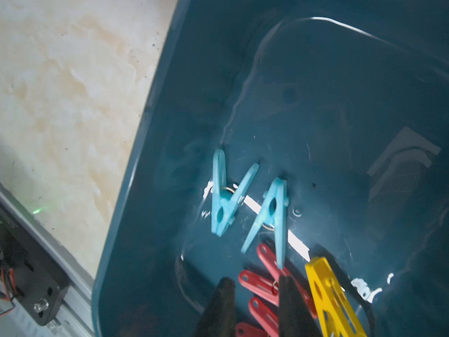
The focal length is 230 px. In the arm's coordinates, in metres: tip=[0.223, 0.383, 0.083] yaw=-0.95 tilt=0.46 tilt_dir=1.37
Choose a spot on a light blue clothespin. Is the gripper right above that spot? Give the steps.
Light blue clothespin: pixel (270, 217)
Where the gripper would land: (286, 220)
Gap right in the picture: about -0.010 m
Gap up in the picture: about 0.001 m
Picture right, in the arm's axes = (cos(yaw), sin(yaw)) = (cos(-0.95), sin(-0.95)) = (0.582, -0.813)
Picture up, in the arm's axes = (-sin(yaw), cos(yaw)) = (0.813, 0.582)
Move = gap right * picture right + gap up * picture up = -0.010 * (0.582, -0.813) + 0.001 * (0.813, 0.582) = (-0.005, 0.009) m
New position = tip + move = (0.223, 0.383) + (-0.005, 0.009) = (0.218, 0.392) m
Distance to move = sqrt((-0.005)^2 + 0.009^2) = 0.010 m
Lined up (within 0.02 m)? 0.010 < 0.02, so yes
